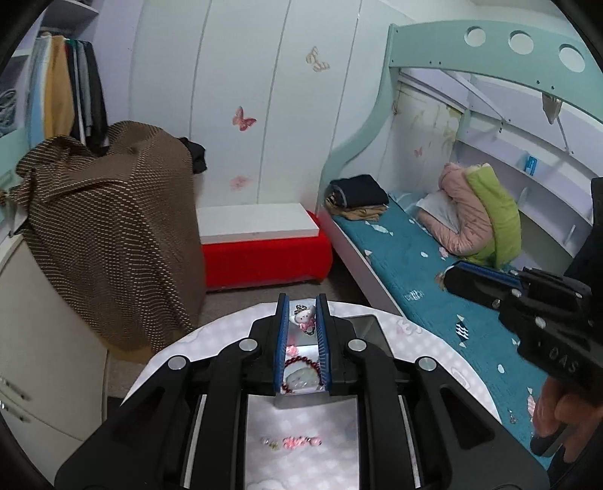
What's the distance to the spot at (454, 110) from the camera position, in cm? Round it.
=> around 130cm
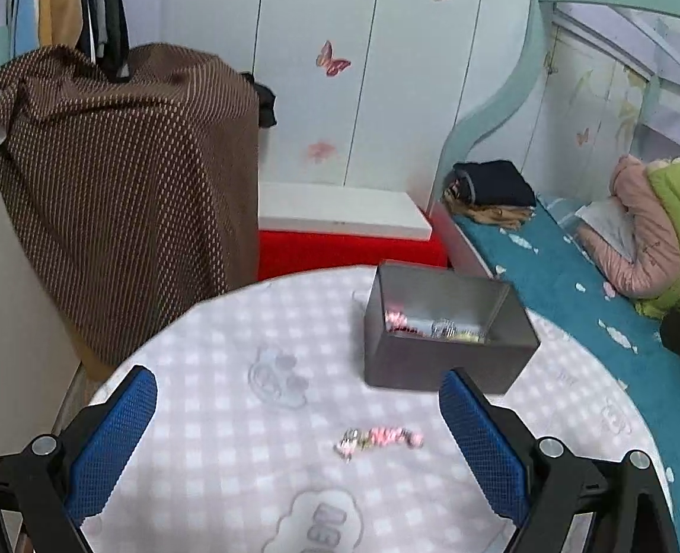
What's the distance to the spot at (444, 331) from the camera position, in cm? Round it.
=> around 37cm
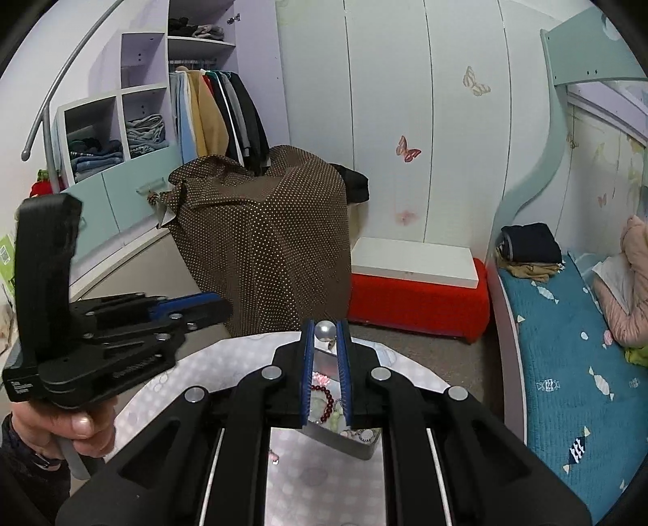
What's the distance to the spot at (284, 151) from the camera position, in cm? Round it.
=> around 110cm
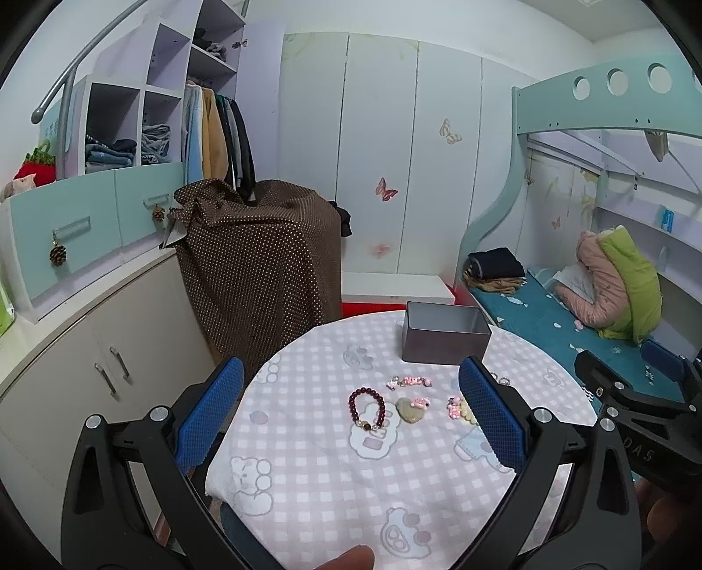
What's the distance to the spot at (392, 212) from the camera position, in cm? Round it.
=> around 148cm
